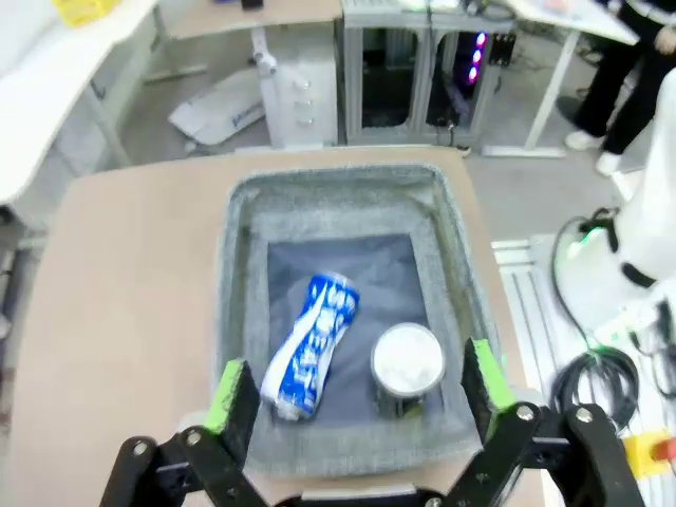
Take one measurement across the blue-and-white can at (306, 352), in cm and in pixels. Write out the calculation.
True span ≈ 13.8 cm
Edges: (280, 417), (338, 273)
Apparent span = sqrt((338 - 280)^2 + (417 - 273)^2) = 155 px
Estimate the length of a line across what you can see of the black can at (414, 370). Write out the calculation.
True span ≈ 4.9 cm
Edges: (372, 370), (444, 370)
Apparent span = 444 - 372 = 72 px
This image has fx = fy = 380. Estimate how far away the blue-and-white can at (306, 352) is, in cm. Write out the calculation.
Depth = focal length * true span / apparent span = 380 * 13.8 / 155 = 33.8 cm
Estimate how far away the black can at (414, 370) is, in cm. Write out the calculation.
Depth = focal length * true span / apparent span = 380 * 4.9 / 72 = 25.9 cm
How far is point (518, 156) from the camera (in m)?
1.791
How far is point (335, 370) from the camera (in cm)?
35.4
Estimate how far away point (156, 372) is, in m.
0.355
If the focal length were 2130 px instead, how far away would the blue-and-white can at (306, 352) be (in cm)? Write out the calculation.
Depth = focal length * true span / apparent span = 2130 * 13.8 / 155 = 189.6 cm
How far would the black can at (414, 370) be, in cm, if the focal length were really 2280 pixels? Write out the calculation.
Depth = focal length * true span / apparent span = 2280 * 4.9 / 72 = 155.2 cm
